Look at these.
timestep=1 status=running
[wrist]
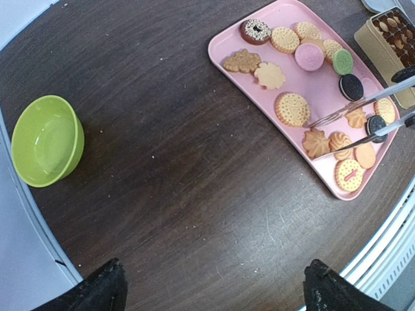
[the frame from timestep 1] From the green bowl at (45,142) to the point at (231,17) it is 13.2 inches.
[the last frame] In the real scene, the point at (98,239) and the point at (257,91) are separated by 11.4 inches, point to point.
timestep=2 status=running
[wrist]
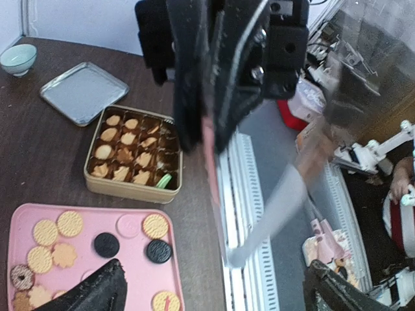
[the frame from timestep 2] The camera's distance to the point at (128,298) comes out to 11.8 inches.
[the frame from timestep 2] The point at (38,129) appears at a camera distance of 14.8 inches.
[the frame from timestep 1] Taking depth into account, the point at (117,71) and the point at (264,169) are 9.7 inches apart.
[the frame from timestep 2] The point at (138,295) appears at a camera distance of 12.2 inches.
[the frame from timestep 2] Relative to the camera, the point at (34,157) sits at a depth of 13.6 inches.
